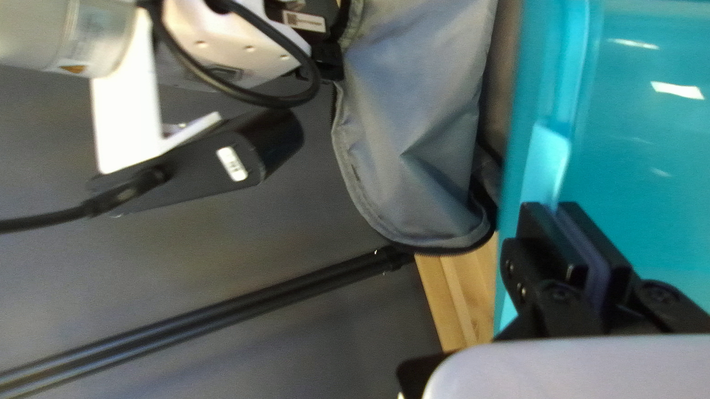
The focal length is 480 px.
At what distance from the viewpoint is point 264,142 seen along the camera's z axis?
232 mm

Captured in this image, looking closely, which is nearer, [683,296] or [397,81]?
[683,296]

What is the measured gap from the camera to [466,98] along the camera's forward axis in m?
0.356

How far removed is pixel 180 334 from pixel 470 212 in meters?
0.577

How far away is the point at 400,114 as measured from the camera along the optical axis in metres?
0.362

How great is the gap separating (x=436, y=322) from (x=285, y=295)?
26.9 centimetres

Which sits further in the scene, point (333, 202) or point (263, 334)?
point (333, 202)

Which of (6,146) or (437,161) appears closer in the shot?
(437,161)

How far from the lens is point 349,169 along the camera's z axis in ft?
1.370

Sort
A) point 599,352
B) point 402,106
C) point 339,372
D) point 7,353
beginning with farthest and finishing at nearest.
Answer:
1. point 339,372
2. point 7,353
3. point 402,106
4. point 599,352

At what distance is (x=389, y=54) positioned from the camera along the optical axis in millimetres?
365

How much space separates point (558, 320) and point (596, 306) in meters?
0.019

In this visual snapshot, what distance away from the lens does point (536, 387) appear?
0.234 feet

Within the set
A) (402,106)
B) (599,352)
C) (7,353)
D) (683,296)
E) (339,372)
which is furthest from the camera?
(339,372)

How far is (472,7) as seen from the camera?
32.6 cm

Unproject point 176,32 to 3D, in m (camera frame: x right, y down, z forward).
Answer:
(-0.094, -0.089, 0.253)

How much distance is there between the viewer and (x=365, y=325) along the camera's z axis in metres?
0.868

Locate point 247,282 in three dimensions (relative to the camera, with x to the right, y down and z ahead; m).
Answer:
(-0.185, 0.144, 0.822)

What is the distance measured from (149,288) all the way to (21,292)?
0.578ft

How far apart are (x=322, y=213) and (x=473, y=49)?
590 millimetres

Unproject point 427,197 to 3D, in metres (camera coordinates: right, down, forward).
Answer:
(0.056, -0.002, 0.370)

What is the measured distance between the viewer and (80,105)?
2.601 feet

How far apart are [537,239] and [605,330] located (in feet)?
0.115
